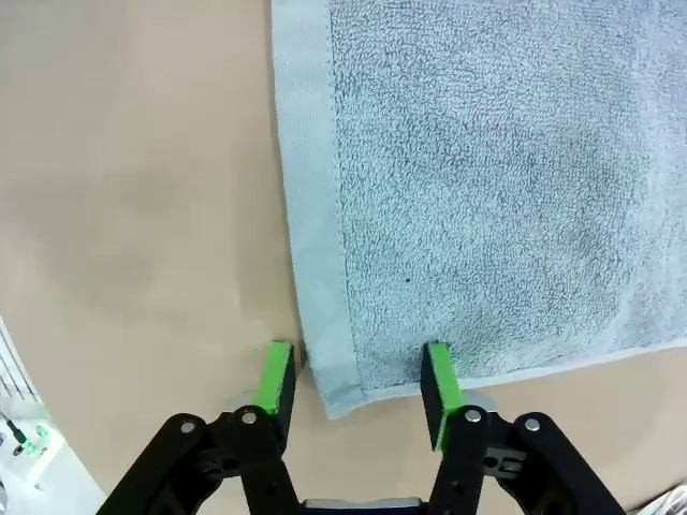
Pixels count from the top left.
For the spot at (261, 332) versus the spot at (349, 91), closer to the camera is the spot at (349, 91).
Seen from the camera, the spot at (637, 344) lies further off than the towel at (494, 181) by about three centimetres.
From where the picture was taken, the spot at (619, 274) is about fourteen centimetres away.
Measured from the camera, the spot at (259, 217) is thirteen centimetres away.
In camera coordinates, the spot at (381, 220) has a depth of thirteen centimetres.
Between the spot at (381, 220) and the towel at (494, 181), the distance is four centimetres.
